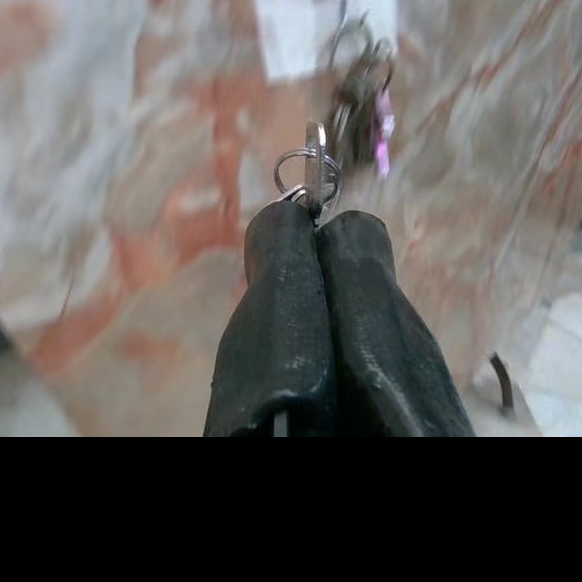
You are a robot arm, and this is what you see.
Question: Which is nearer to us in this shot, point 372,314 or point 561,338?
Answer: point 372,314

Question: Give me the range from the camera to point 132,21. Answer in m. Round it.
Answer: 0.16 m

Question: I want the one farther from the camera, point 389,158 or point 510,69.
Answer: point 510,69

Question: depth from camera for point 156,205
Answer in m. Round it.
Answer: 0.20 m

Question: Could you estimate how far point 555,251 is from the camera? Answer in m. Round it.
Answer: 0.82 m

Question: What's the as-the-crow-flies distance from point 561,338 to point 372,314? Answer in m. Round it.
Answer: 1.21 m

